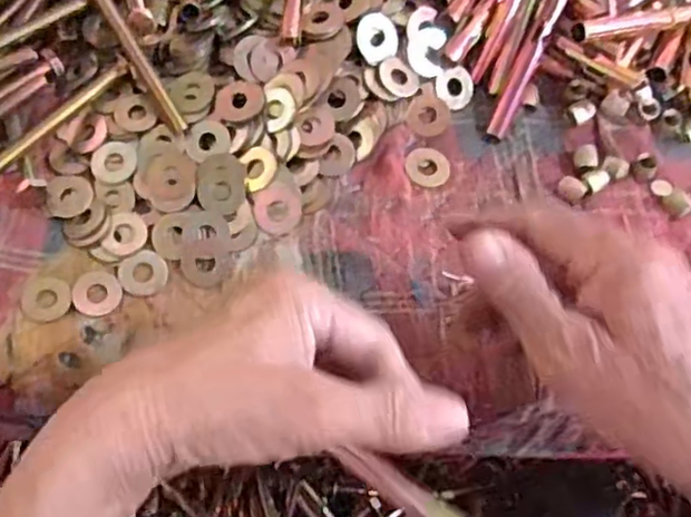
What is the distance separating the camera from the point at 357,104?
15.75 inches

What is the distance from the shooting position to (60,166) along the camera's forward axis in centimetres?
37.9

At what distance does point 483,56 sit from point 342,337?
219mm

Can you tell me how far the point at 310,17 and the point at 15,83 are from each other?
0.169 metres

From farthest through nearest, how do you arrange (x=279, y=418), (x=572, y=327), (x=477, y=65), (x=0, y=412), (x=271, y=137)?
(x=477, y=65), (x=271, y=137), (x=0, y=412), (x=572, y=327), (x=279, y=418)

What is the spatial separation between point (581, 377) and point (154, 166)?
0.749 feet

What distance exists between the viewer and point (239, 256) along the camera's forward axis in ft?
1.209

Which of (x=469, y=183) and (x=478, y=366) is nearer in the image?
(x=478, y=366)

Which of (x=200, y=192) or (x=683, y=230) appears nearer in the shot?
(x=200, y=192)

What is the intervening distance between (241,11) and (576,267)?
0.799 ft

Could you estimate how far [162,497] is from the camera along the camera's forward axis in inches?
25.59

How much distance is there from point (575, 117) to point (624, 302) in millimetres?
177

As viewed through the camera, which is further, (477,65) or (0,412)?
(477,65)

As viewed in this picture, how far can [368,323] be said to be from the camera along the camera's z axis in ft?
0.939

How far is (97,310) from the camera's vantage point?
0.351 meters

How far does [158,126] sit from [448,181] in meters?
0.160

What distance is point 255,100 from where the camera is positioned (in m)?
0.389

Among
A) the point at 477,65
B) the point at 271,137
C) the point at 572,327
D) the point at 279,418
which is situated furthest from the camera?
the point at 477,65

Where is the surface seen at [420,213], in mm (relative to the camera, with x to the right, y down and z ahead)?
(38, -24, 394)

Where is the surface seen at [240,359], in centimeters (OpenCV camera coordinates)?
(-3.6, 3.4, 24.1)

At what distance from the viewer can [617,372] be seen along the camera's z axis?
0.883 ft

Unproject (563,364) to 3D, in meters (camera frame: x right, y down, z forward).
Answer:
(0.077, 0.038, 0.278)

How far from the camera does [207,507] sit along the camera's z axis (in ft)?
2.132
